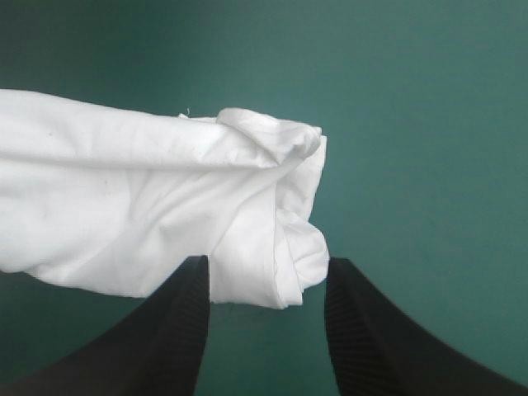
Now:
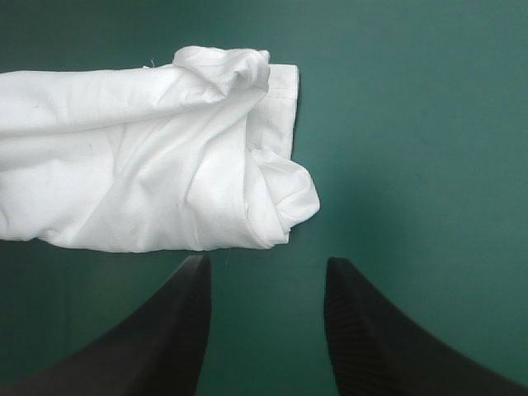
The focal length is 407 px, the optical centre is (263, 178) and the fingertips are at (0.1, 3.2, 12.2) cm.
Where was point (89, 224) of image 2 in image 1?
[92, 264]
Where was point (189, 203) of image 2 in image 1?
[215, 257]
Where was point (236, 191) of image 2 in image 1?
[266, 252]
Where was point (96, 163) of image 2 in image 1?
[110, 202]
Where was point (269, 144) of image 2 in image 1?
[290, 205]
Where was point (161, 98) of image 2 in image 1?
[207, 154]
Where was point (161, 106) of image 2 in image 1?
[206, 161]
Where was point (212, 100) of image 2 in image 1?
[264, 165]
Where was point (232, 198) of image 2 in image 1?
[261, 258]
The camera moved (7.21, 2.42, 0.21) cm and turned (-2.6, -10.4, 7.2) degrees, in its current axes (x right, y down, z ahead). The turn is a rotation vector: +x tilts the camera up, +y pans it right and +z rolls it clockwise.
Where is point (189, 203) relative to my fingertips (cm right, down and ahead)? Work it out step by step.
Match in image 1: (215, 257)
Lens distortion: small
Without the rotation = (215, 257) rotated by (2.6, 10.4, -7.2) degrees = (298, 239)
Disparity in x = 298 - 189 = 109 px
Pixels from centre = 298 - 263 = 35 px
Depth = (focal length * move right - pixels from centre * move ahead) / disparity = (407 * 7.21 - 35 * 0.21) / 109 = (2934.47 - 7.35) / 109 = 2927.12 / 109 = 26.9 cm
Right of the camera = (x - centre x) * depth / focal length = (189 - 263) * 26.9 / 407 = -4.9 cm
Down from the camera = (y - centre y) * depth / focal length = (203 - 178) * 26.9 / 407 = 1.7 cm
From the fingertips = (right, down, depth) - fingertips = (-4.9, 1.7, 26.9) - (0.1, 3.2, 12.2) = (-5.0, -1.5, 14.7) cm
If I closed now, would that point be between the fingertips? no
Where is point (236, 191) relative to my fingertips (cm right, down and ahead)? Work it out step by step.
Match in image 1: (266, 252)
Lens distortion: small
Without the rotation = (266, 252) rotated by (2.6, 10.4, -7.2) degrees = (349, 229)
Disparity in x = 349 - 236 = 113 px
Pixels from centre = 349 - 263 = 86 px
Depth = (focal length * move right - pixels from centre * move ahead) / disparity = (407 * 7.21 - 86 * 0.21) / 113 = (2934.47 - 18.06) / 113 = 2916.41 / 113 = 25.8 cm
Right of the camera = (x - centre x) * depth / focal length = (236 - 263) * 25.8 / 407 = -1.7 cm
Down from the camera = (y - centre y) * depth / focal length = (191 - 178) * 25.8 / 407 = 0.8 cm
From the fingertips = (right, down, depth) - fingertips = (-1.7, 0.8, 25.8) - (0.1, 3.2, 12.2) = (-1.8, -2.4, 13.6) cm
If I closed now, would that point be between the fingertips? no
